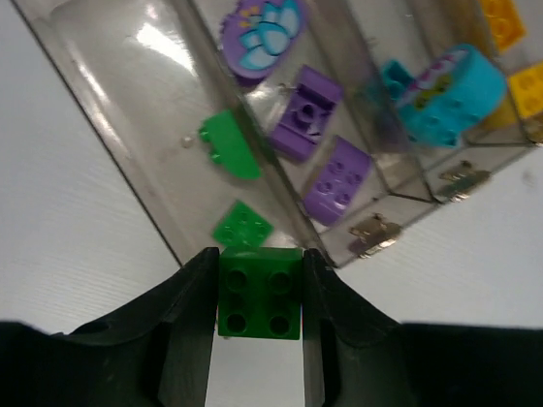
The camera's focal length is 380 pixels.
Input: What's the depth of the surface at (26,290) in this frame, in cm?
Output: 25.5
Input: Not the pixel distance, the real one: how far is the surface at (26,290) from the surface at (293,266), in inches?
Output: 8.5
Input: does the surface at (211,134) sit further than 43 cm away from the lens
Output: no
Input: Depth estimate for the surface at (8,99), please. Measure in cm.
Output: 24.1
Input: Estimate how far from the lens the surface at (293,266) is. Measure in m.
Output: 0.135
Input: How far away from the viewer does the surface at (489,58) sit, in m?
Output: 0.244
